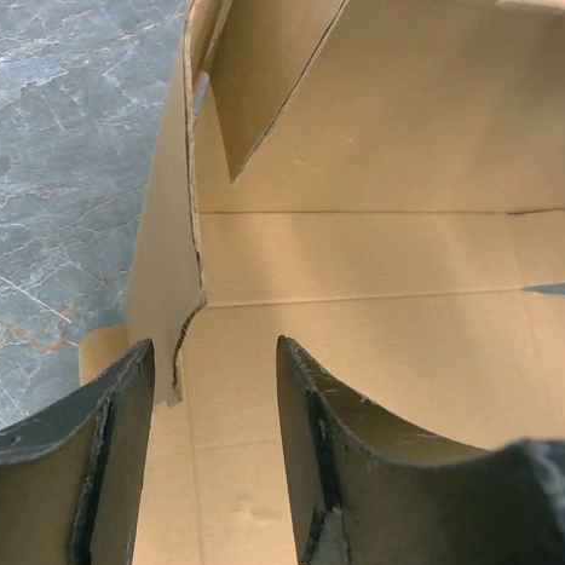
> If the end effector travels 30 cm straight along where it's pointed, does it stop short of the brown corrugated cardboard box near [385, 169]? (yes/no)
no
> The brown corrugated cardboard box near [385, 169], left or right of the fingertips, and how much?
9.4 cm right
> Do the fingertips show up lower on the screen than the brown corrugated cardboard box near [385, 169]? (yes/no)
yes
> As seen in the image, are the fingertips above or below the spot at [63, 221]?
below
